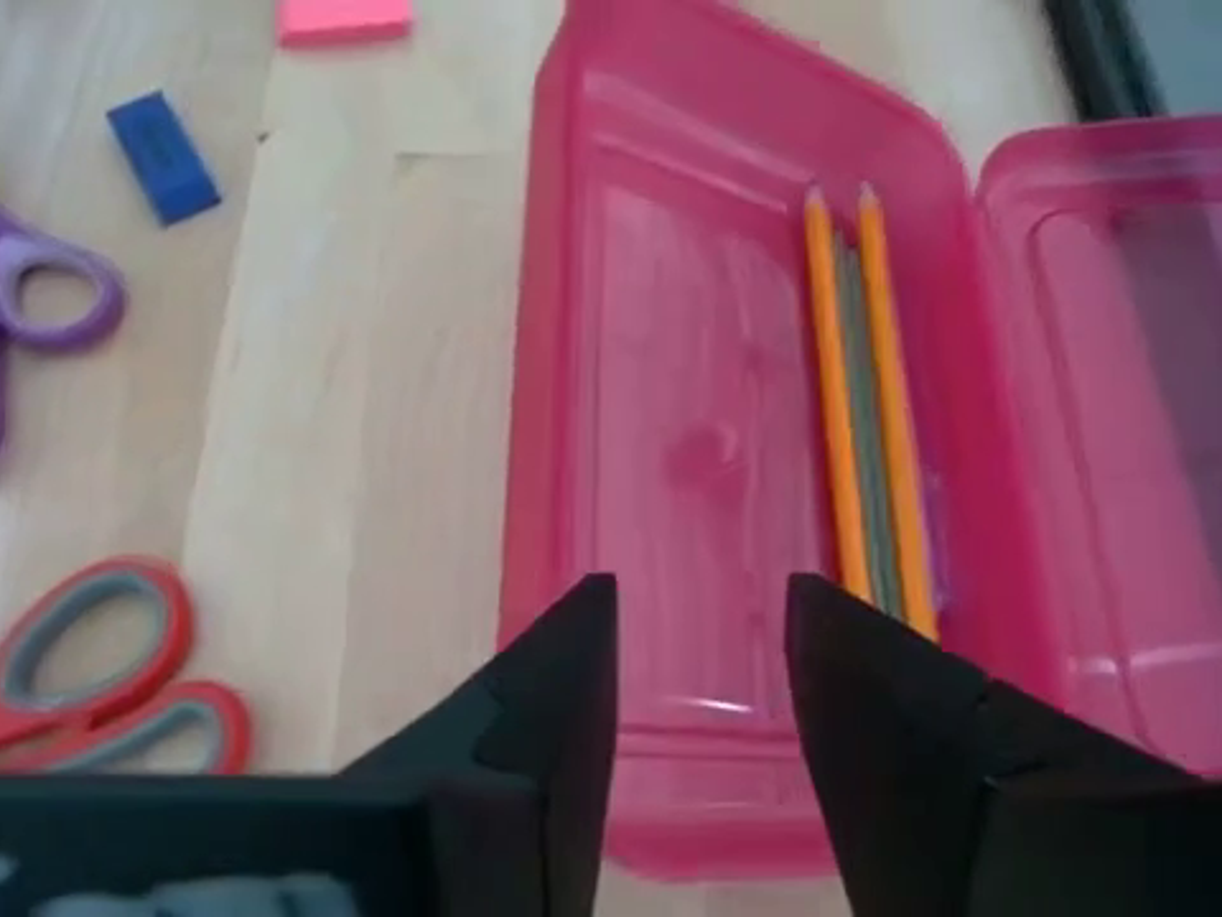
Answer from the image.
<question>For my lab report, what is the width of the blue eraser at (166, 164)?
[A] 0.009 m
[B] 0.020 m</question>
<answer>B</answer>
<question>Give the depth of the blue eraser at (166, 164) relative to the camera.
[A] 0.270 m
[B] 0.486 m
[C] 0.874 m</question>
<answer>A</answer>
